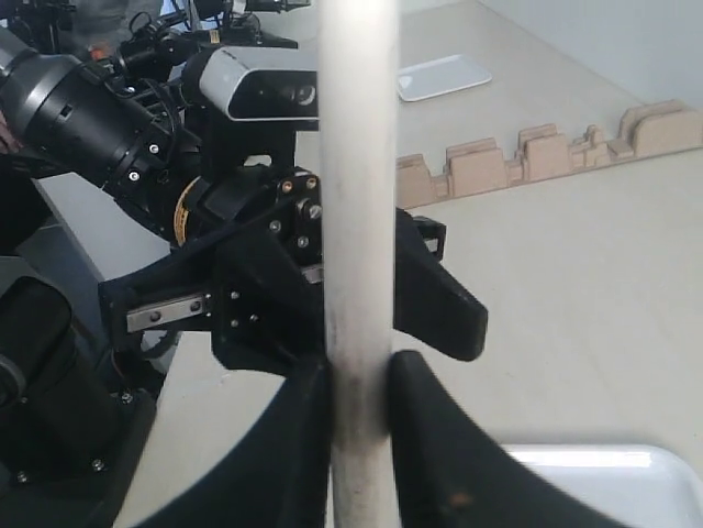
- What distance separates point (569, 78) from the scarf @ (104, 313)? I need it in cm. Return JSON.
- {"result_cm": null}
